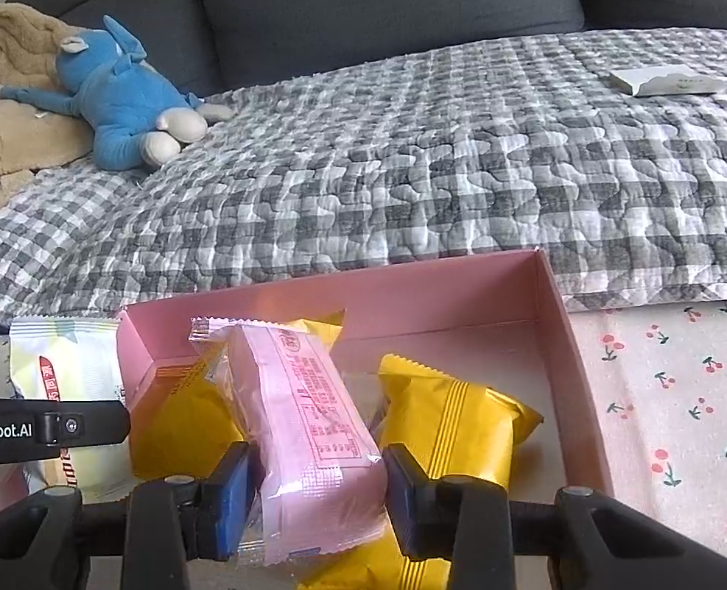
**Question:** Tell me: the point at (102,255) or the point at (485,127), which is nearer the camera?
a. the point at (485,127)
b. the point at (102,255)
**Answer:** a

**Question:** How much distance separates the camera from the point at (543,132)?
a. 69.7 centimetres
b. 311.2 centimetres
c. 147.2 centimetres
d. 33.0 centimetres
**Answer:** d

**Question:** Quick sanity check: the point at (282,175) more than 20 centimetres out from the camera?
a. Yes
b. No
**Answer:** a

**Question:** What distance is the point at (387,23) from the camera at?
a. 142.5 centimetres
b. 70.0 centimetres
**Answer:** b

**Question:** how far apart the point at (102,255) and the point at (485,127)
a. 30.9 centimetres
b. 43.6 centimetres
**Answer:** a

**Question:** Checking: how far is the point at (528,402) from my camera right now?
a. 24.5 centimetres
b. 39.8 centimetres
**Answer:** a

**Question:** What's the camera depth reading for the point at (336,519)?
a. 4.3 centimetres
b. 12.6 centimetres
c. 7.4 centimetres
**Answer:** b

